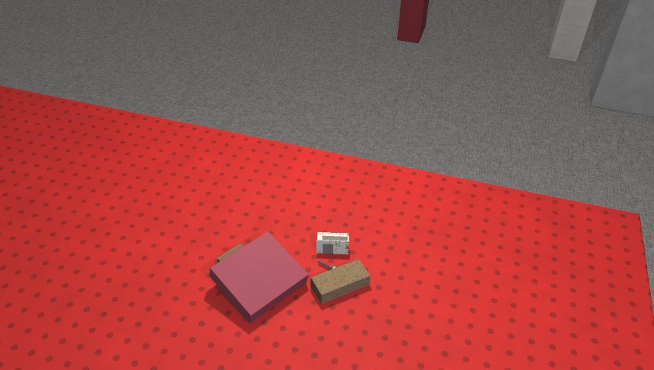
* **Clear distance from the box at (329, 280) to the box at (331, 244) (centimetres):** 3 centimetres
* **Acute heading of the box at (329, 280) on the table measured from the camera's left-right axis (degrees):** 27°
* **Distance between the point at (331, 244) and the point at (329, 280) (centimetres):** 7 centimetres
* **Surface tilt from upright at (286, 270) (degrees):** 77°
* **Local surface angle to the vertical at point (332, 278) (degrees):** 90°
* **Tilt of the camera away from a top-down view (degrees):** 49°
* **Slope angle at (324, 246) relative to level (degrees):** 90°
